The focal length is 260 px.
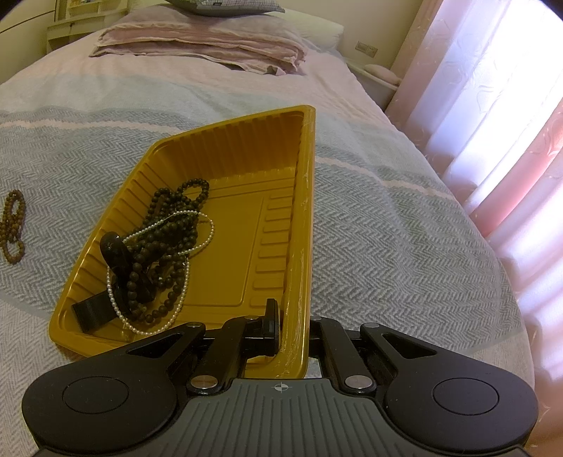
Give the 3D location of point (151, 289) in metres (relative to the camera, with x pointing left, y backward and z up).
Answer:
(0.113, -0.208, -0.039)

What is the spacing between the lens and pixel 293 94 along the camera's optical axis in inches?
25.11

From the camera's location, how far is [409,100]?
1386 mm

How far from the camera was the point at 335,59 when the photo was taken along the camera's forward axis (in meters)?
1.13

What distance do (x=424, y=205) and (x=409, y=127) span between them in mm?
1286

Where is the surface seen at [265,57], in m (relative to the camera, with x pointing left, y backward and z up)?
(0.055, -0.702, 0.608)

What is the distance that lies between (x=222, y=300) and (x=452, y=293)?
1.059ft

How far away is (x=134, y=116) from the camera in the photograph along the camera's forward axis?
0.37 metres

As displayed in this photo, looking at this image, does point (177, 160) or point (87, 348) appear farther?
point (177, 160)

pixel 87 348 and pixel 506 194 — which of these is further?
pixel 506 194

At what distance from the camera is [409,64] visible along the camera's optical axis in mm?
1398

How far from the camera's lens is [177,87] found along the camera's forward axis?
1.548ft

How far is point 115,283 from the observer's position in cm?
18.7

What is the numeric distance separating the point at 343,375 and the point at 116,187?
0.32 m

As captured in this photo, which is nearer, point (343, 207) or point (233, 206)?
point (233, 206)

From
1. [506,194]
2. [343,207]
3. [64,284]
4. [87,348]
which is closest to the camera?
[87,348]

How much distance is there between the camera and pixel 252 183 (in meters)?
0.29

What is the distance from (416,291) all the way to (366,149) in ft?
1.14

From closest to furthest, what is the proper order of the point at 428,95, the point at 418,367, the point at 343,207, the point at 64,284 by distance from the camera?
the point at 418,367 < the point at 64,284 < the point at 343,207 < the point at 428,95

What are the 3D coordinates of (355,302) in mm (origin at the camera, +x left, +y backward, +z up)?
(-80, -275, -63)

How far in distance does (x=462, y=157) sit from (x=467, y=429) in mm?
1386

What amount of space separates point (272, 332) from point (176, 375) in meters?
0.04

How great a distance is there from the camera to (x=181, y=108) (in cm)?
42.0
